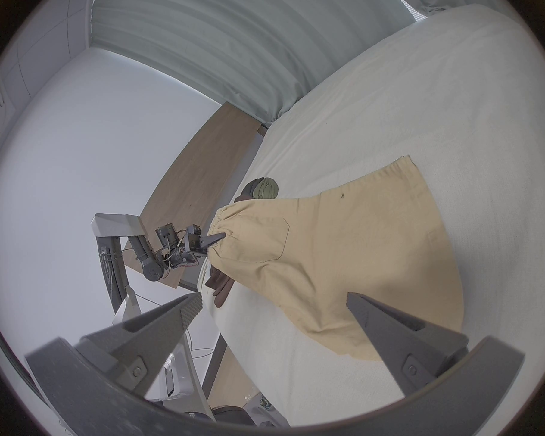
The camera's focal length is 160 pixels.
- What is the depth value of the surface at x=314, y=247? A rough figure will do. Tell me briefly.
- The depth is 0.28 meters.
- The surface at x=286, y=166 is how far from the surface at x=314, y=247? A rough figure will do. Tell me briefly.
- Roughly 0.39 meters.
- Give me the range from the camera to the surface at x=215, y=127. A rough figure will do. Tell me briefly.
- Around 1.10 meters.
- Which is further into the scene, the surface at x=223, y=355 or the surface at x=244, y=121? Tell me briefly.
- It would be the surface at x=244, y=121.
